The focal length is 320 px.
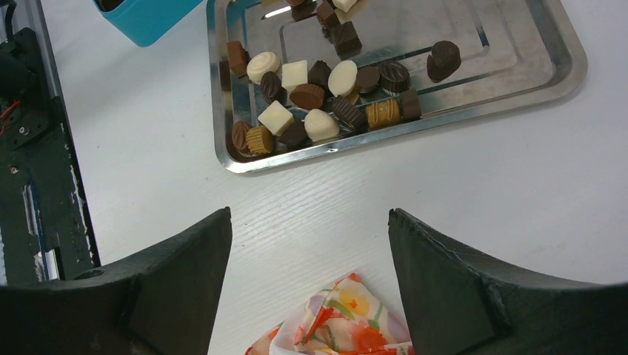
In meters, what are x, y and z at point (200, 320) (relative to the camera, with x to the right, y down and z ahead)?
(-0.038, 0.048, 0.107)

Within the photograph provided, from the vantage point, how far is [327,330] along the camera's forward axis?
26.4cm

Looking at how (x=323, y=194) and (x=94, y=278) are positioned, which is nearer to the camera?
(x=94, y=278)

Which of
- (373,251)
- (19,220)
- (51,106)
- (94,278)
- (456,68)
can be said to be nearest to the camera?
(94,278)

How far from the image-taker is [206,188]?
13.43 inches

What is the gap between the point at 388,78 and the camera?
303 millimetres

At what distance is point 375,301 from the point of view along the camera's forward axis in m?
0.256

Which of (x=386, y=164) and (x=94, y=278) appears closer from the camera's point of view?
(x=94, y=278)

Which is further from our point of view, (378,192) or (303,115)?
(303,115)

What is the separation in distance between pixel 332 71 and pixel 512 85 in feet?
0.543

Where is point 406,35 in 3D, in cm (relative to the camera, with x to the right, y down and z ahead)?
(9.6, -14.8, 32.7)

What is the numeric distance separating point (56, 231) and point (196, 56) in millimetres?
268

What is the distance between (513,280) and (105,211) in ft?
1.354

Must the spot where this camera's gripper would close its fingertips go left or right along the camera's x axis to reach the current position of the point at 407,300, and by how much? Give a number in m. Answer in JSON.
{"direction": "right", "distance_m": 0.037}

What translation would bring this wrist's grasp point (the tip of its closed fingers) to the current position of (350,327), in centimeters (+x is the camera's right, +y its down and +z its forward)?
(3.2, 10.3, 10.8)

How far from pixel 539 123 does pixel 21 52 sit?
0.669 meters

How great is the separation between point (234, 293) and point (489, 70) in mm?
319

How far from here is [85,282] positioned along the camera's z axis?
0.217 ft

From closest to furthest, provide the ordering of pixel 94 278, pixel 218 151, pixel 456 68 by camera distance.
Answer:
1. pixel 94 278
2. pixel 456 68
3. pixel 218 151

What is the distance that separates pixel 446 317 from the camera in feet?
0.279

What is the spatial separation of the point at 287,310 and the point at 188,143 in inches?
8.33

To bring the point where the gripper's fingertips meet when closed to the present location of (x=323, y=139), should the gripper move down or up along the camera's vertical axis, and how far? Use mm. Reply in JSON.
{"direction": "up", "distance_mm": 55}

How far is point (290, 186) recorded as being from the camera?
1.041 ft

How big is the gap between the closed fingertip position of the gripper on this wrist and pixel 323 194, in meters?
0.157

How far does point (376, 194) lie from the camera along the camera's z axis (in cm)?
29.3

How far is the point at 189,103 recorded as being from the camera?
1.236 ft

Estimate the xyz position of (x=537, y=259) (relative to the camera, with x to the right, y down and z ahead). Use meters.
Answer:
(0.176, 0.063, 0.249)
